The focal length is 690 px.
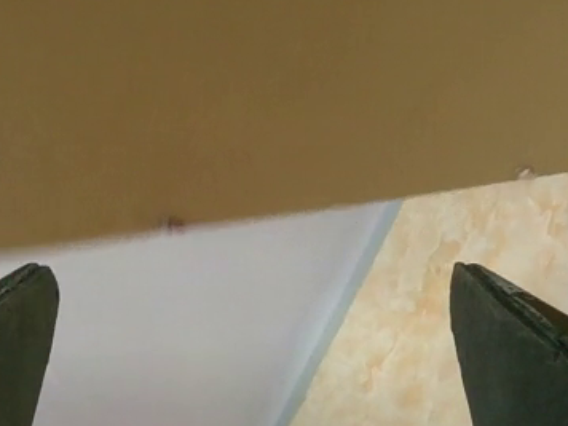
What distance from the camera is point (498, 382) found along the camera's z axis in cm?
12.4

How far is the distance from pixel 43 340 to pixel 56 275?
0.456 metres

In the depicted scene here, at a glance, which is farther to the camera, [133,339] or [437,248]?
[437,248]

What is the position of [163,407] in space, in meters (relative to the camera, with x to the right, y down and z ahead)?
(-0.115, 0.184, 0.651)

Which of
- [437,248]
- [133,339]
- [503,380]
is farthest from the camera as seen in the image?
[437,248]

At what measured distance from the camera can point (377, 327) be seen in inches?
26.54

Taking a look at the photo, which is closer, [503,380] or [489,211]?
[503,380]

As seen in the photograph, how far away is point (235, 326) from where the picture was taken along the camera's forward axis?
2.227 feet

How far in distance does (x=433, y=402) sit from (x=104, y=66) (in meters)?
0.430

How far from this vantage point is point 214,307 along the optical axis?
2.170 ft

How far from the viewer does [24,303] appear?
0.129 metres

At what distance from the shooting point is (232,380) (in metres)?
0.687

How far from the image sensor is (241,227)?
659 mm

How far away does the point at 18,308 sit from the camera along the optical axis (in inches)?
4.93

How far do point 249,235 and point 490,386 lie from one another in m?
0.545

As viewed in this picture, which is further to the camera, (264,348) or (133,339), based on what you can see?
(264,348)

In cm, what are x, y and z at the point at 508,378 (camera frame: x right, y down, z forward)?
(3.8, 2.8, 11.9)

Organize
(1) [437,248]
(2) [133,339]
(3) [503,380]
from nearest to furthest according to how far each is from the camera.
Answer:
1. (3) [503,380]
2. (2) [133,339]
3. (1) [437,248]

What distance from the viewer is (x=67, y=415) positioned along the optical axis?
0.600 meters

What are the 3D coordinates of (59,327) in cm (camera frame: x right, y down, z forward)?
(-19.2, 9.8, 58.2)

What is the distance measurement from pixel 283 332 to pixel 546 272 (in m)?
0.265

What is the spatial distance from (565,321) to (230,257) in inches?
21.92

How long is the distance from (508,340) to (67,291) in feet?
1.685
